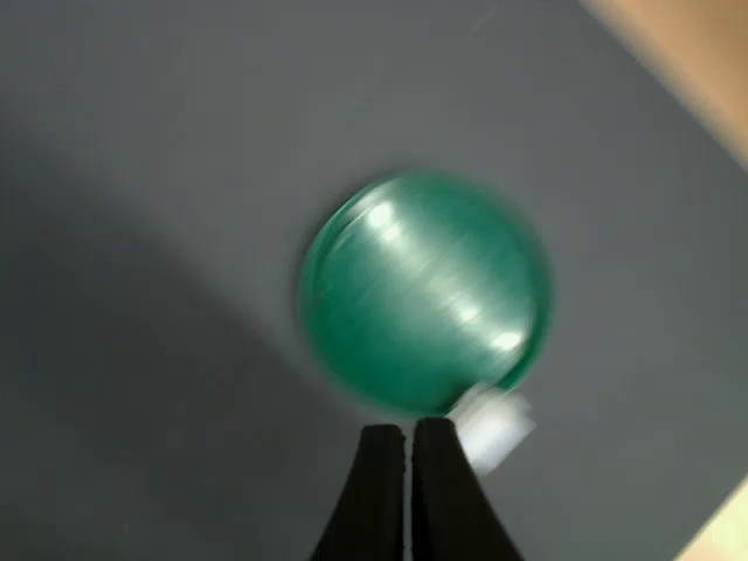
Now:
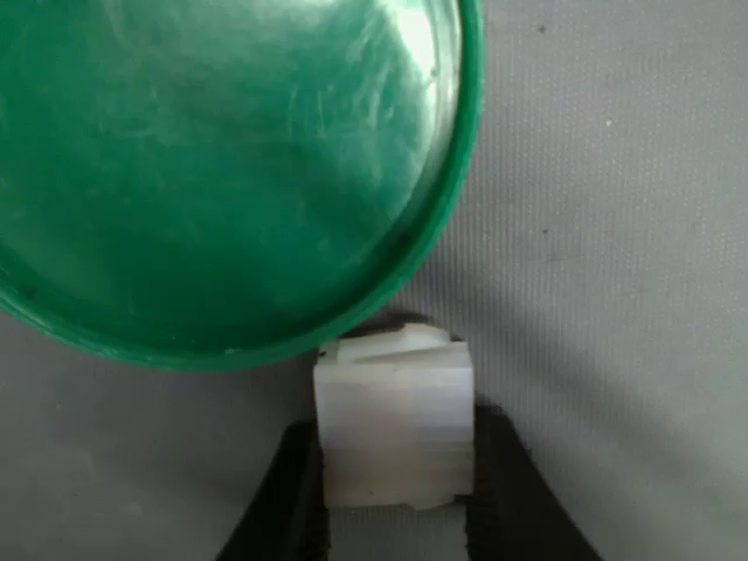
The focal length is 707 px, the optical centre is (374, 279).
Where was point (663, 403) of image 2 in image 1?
[599, 407]
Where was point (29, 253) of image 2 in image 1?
[333, 317]
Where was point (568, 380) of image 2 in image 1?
[560, 394]
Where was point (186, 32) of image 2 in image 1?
[422, 228]
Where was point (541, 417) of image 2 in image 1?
[548, 412]
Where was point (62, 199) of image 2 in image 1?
[353, 293]
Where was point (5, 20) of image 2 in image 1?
[347, 215]
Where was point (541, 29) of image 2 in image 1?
[558, 241]
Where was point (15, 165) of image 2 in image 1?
[336, 276]
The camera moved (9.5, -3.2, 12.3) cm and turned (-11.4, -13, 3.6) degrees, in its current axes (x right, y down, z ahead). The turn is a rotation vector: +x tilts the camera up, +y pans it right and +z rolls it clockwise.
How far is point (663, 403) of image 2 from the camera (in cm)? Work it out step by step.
In image 1: (599, 407)
Lens distortion: small
Corrected for the turn = (599, 407) rotated by (11.4, 13, -3.6) degrees = (792, 249)
Parallax in y = 249 - 403 = -154 px
Pixels from centre = 249 - 279 = -30 px
Depth = (focal length * move down - pixels from centre * move ahead) / parallax = (707 * (-3.2) - (-30) * 12.3) / (-154) = (-2262.4 - (-369)) / (-154) = -1893.4 / (-154) = 12.3 cm
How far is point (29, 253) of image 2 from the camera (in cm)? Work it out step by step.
In image 1: (333, 317)
Lens distortion: small
Corrected for the turn = (333, 317) rotated by (11.4, 13, -3.6) degrees = (493, 172)
Parallax in x = 493 - 29 = 464 px
Pixels from centre = 493 - 374 = 119 px
Depth = (focal length * move right - pixels from centre * move ahead) / parallax = (707 * 9.5 - 119 * 12.3) / 464 = (6716.5 - 1463.7) / 464 = 5252.8 / 464 = 11.3 cm
